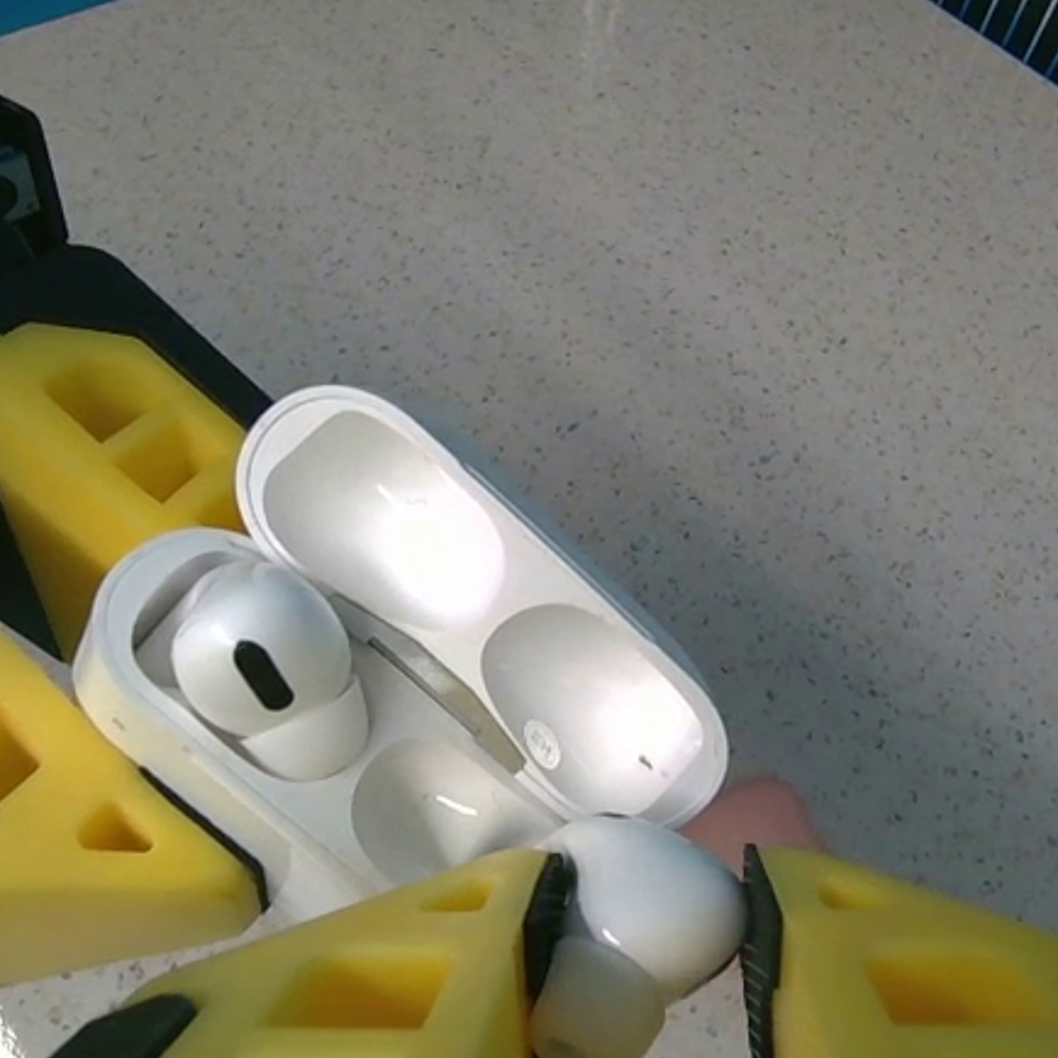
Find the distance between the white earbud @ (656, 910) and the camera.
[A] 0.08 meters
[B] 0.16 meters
[A]
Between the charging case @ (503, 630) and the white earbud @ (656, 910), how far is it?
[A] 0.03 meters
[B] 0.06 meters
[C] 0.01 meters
[A]
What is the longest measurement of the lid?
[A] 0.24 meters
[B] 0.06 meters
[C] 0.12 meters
[B]
